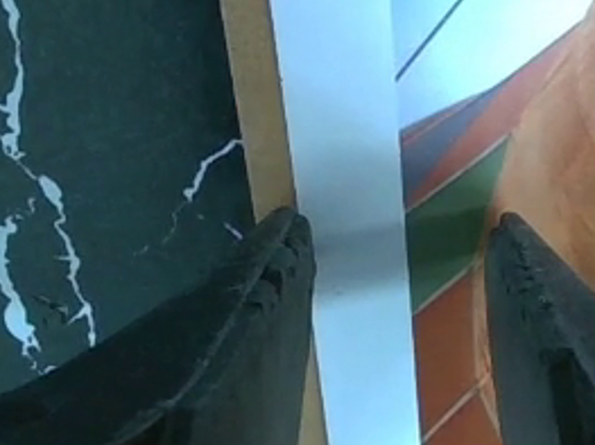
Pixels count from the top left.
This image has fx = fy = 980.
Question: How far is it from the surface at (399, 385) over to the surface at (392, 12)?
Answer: about 0.07 m

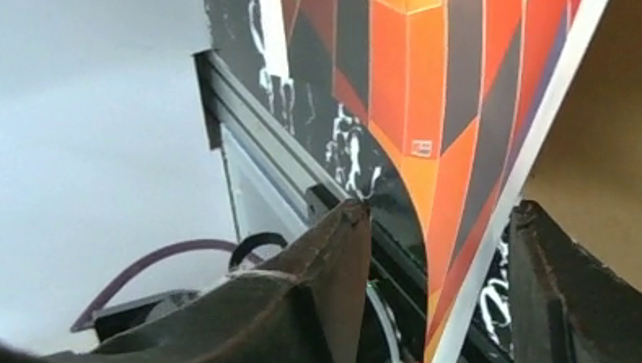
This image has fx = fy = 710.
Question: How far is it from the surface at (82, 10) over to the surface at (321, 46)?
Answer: about 0.26 m

